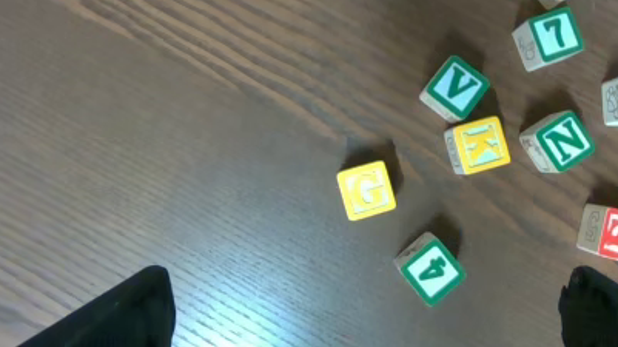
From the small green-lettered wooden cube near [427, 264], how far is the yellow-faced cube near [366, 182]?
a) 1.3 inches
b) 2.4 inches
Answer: b
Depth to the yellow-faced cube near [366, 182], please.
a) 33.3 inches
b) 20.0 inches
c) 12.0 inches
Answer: c
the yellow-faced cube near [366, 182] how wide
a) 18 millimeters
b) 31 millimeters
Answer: b
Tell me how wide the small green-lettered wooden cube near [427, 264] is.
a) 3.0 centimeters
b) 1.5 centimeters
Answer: a
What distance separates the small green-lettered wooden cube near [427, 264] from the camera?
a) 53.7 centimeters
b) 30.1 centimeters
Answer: b
